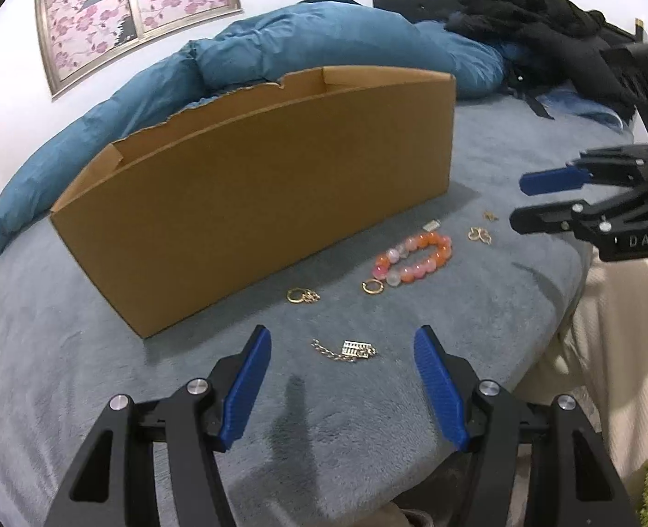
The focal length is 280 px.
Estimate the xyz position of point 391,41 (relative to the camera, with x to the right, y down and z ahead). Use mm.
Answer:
(114, -397, 382)

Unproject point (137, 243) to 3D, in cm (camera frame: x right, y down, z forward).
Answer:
(-10.2, -1.1, 13.0)

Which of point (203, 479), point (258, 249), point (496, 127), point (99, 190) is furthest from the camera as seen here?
point (496, 127)

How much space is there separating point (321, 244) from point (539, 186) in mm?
151

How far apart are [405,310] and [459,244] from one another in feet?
0.239

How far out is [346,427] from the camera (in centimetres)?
11.7

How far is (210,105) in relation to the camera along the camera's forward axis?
0.270 meters

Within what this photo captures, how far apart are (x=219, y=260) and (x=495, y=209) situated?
22.5 centimetres

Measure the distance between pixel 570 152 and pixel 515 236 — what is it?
0.999 feet

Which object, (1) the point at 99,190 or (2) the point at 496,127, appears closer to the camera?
(1) the point at 99,190

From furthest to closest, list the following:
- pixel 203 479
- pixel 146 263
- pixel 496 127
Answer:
1. pixel 496 127
2. pixel 146 263
3. pixel 203 479

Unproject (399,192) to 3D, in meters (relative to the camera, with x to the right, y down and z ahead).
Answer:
(0.058, -0.055, 0.211)

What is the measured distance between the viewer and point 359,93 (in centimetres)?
14.3

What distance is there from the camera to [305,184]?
0.165 meters

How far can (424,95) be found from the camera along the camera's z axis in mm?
164

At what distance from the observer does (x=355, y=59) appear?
0.410 metres

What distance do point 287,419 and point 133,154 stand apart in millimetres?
309

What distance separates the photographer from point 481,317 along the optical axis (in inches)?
5.82

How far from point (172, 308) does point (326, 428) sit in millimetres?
122

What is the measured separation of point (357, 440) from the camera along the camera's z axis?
0.366 feet

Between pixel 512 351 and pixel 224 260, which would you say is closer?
pixel 512 351

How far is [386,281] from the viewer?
179 mm

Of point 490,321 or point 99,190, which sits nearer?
point 99,190
